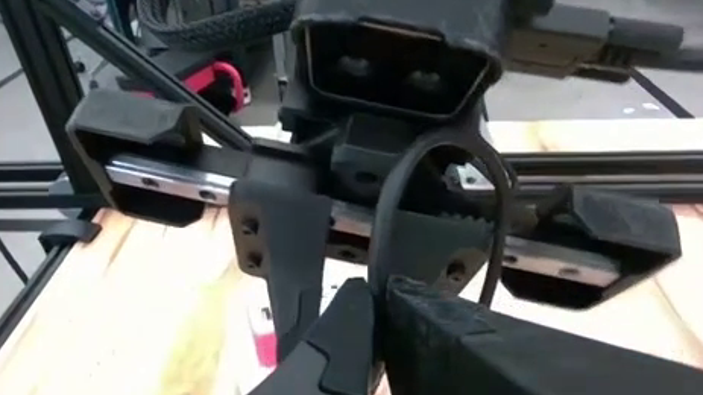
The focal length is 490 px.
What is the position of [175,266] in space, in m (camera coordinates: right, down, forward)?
(-0.165, 0.065, 0.449)

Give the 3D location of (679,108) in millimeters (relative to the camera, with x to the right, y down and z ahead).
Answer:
(1476, -399, 2324)

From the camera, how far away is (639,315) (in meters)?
0.40

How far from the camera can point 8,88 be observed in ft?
8.57

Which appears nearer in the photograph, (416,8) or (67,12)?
(416,8)

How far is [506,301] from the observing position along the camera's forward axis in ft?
1.34

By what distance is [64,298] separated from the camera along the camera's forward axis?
1.366ft

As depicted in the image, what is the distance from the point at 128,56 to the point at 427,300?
427 mm

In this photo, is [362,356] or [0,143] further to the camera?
[0,143]

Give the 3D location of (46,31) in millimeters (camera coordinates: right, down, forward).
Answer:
(-270, -147, 419)

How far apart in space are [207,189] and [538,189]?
0.41 metres

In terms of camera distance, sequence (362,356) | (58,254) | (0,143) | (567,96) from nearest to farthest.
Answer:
(362,356)
(58,254)
(0,143)
(567,96)

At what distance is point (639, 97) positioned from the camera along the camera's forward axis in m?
2.46

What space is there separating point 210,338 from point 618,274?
302mm

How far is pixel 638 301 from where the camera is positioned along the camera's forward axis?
412 mm

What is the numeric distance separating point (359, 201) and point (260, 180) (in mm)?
32

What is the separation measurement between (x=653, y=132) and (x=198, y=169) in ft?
2.04

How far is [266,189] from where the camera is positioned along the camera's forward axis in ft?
0.49

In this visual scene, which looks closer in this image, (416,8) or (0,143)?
(416,8)

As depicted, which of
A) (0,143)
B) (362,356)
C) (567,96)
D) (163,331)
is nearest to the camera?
(362,356)

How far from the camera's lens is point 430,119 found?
0.475 feet

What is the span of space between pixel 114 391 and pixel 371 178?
11.87 inches

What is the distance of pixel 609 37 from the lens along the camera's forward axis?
0.503 ft
